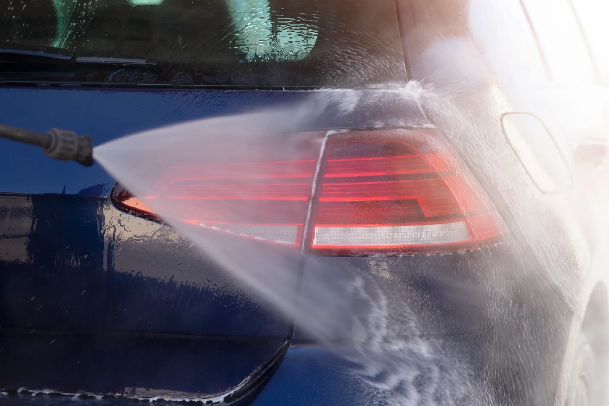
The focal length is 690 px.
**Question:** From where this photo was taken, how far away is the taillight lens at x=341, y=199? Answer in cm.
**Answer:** I'd say 91.4 cm.

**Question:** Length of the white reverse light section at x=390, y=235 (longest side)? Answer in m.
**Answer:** Best guess, 0.203 m.

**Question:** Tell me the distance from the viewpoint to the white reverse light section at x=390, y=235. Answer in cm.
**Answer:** About 90.8 cm from the camera.

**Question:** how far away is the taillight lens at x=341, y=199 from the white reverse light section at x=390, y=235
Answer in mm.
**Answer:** Best guess: 79 mm.

